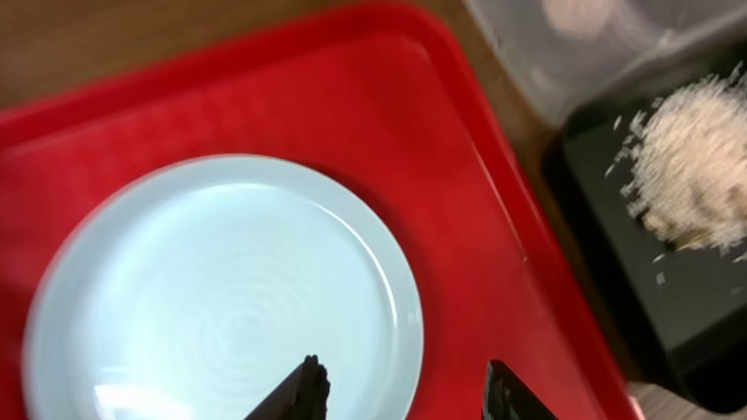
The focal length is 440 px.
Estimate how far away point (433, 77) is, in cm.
27.5
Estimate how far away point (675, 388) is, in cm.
23.6
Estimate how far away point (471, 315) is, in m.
0.254
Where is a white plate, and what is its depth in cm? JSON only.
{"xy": [232, 273], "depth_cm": 23.5}
